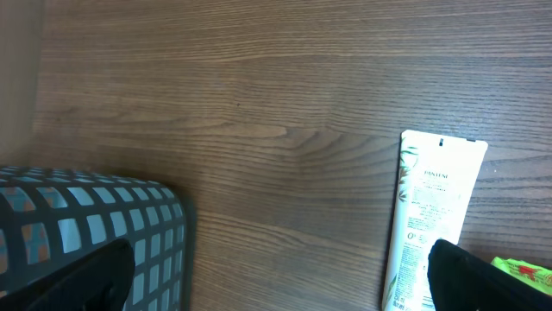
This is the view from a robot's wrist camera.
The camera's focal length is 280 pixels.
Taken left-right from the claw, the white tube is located 6.5 inches right.
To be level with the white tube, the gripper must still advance 7.1 inches.
